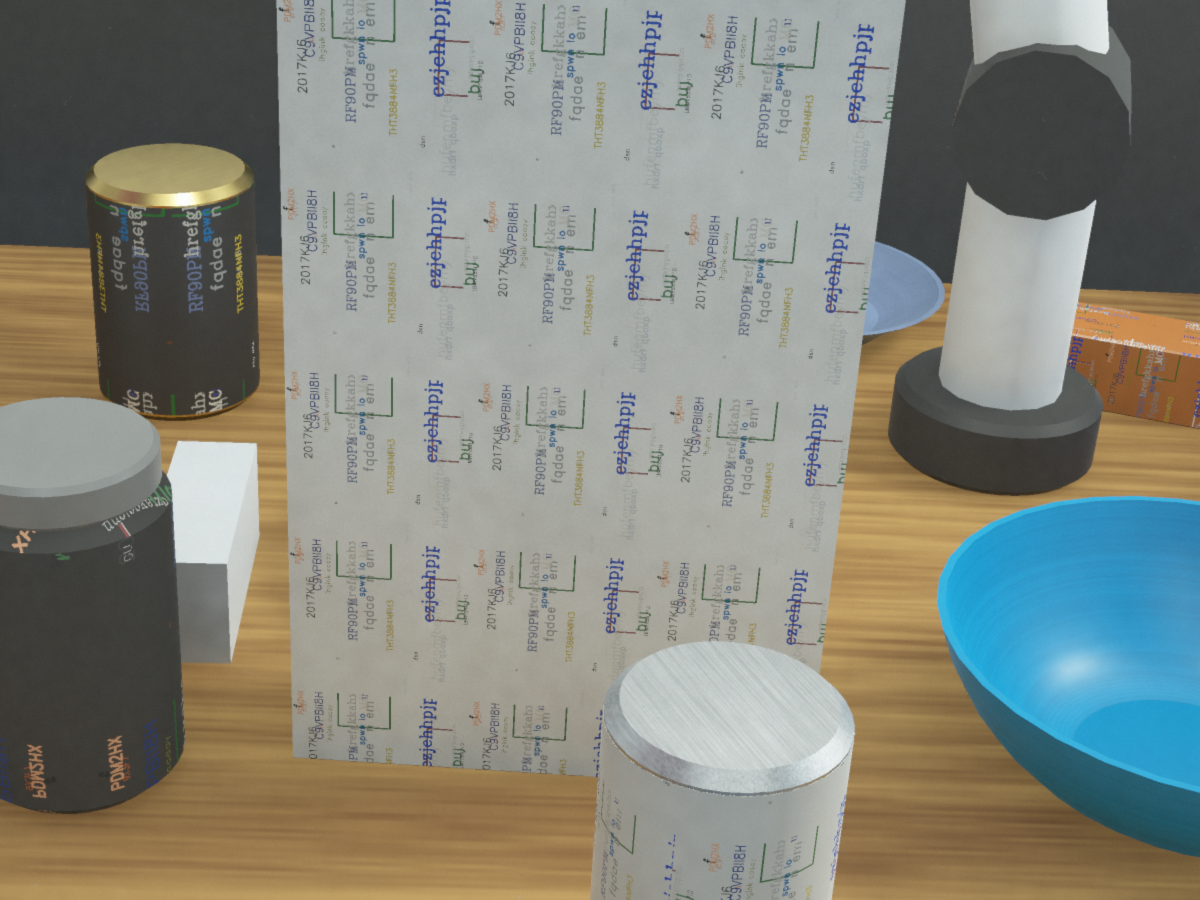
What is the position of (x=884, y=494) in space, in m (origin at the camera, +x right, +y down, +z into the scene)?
(0.127, 0.020, 0.877)

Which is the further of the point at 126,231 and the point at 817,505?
the point at 126,231

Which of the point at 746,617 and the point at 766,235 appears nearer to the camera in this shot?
the point at 766,235

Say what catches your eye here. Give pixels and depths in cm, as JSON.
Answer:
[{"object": "block", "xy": [213, 543], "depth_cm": 72.4}]

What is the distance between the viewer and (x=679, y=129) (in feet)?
1.88

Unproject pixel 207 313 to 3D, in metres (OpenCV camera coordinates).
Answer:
(-0.175, -0.061, 0.879)

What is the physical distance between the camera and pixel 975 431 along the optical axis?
867 millimetres

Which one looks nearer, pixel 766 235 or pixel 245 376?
pixel 766 235

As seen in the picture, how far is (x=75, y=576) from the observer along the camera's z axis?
603 mm

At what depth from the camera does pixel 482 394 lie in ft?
2.02

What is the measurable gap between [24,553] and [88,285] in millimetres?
461

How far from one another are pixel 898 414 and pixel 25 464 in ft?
1.42

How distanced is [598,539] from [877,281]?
47.2cm

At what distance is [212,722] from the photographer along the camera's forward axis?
27.53 inches

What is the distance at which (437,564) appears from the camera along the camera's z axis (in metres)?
0.65

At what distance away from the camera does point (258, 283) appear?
1047 millimetres

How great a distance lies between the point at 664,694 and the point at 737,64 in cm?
18.2

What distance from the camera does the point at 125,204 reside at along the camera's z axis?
85.1 cm
